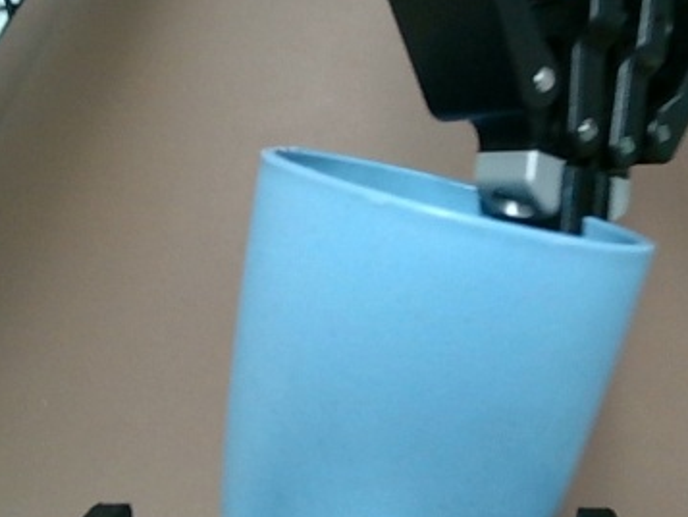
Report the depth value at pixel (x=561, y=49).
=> Approximately 19.3 cm.
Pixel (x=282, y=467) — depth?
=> Approximately 20.4 cm.
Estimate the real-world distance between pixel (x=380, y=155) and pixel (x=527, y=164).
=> Approximately 41.7 cm.
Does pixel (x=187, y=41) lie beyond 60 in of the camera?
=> No.
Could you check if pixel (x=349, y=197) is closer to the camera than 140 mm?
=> No.
